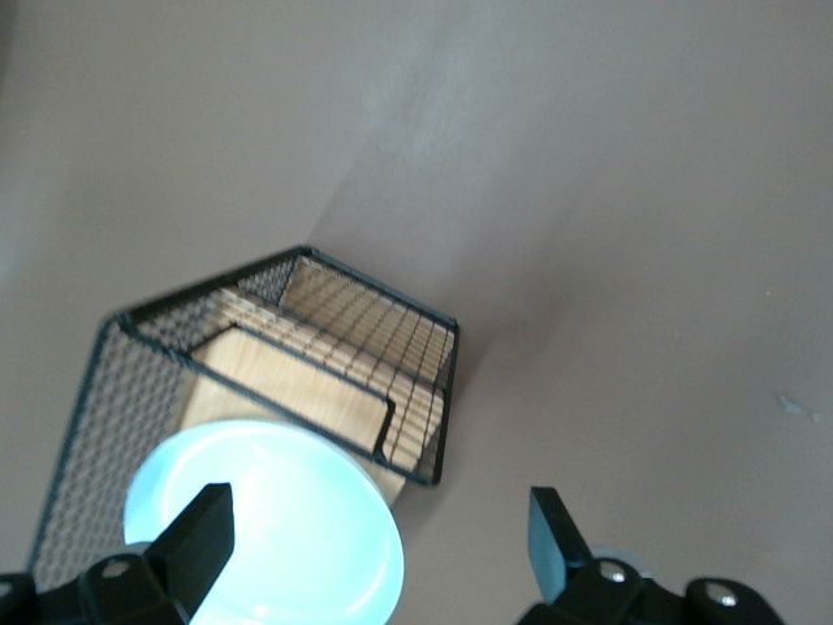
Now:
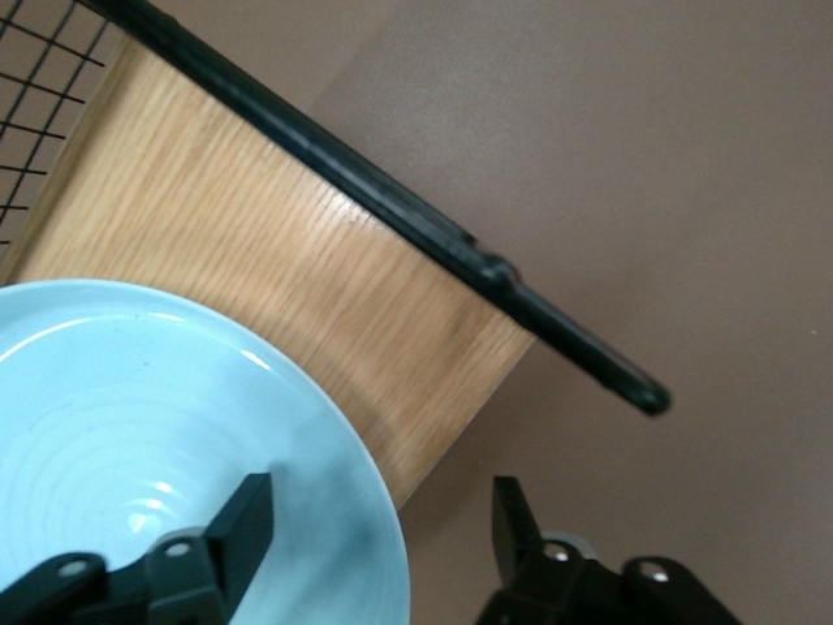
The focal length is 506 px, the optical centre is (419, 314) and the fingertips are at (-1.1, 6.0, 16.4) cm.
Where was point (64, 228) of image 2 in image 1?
[200, 396]
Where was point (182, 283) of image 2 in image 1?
[266, 408]
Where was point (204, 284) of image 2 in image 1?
[278, 406]
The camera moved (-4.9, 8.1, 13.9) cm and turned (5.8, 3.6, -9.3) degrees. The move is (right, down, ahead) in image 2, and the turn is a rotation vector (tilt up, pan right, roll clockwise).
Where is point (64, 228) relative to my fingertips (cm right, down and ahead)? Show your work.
In image 1: (200, 396)
Lens distortion: small
With the camera's turn undone = (200, 396) rotated by (-5.8, -3.6, 9.3) degrees = (141, 411)
Parallax in y = 411 - 228 = 183 px
Pixels from centre = 411 - 314 = 97 px
Depth = (focal length * move down - pixels from centre * move ahead) / parallax = (506 * 8.1 - 97 * 13.9) / 183 = (4098.6 - 1348.3) / 183 = 2750.3 / 183 = 15.0 cm
Right of the camera ≈ -10.7 cm
Down from the camera ≈ -2.6 cm
Offset = (right, down, depth) - fingertips = (-10.7, -2.6, 15.0) - (-1.1, 6.0, 16.4) = (-9.6, -8.6, -1.4) cm
Between the fingers? no
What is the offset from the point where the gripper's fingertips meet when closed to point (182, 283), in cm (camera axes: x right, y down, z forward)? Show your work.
In image 1: (266, 408)
Lens distortion: small
With the camera's turn undone = (266, 408) rotated by (-5.8, -3.6, 9.3) degrees = (209, 435)
Parallax in y = 435 - 283 = 152 px
Pixels from centre = 435 - 314 = 121 px
Depth = (focal length * move down - pixels from centre * move ahead) / parallax = (506 * 8.1 - 121 * 13.9) / 152 = (4098.6 - 1681.9) / 152 = 2416.7 / 152 = 15.9 cm
Right of the camera = (x - centre x) * depth / focal length = (182 - 419) * 15.9 / 506 = -7.4 cm
Down from the camera = (y - centre y) * depth / focal length = (283 - 314) * 15.9 / 506 = -1.0 cm
Offset = (right, down, depth) - fingertips = (-7.4, -1.0, 15.9) - (-1.1, 6.0, 16.4) = (-6.3, -7.0, -0.5) cm
Between the fingers? no
